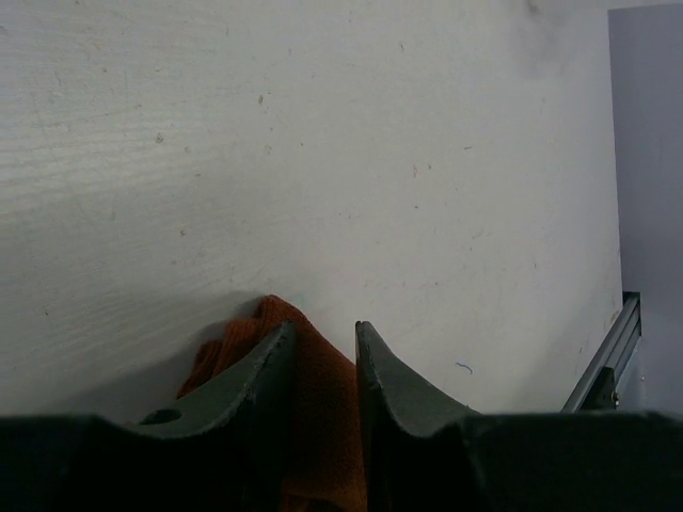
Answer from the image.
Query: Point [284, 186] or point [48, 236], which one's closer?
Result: point [48, 236]
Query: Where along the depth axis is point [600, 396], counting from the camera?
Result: 0.467 m
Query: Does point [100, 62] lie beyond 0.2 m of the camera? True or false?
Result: false
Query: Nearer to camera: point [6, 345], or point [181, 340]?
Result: point [6, 345]
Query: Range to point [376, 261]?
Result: 0.208 m
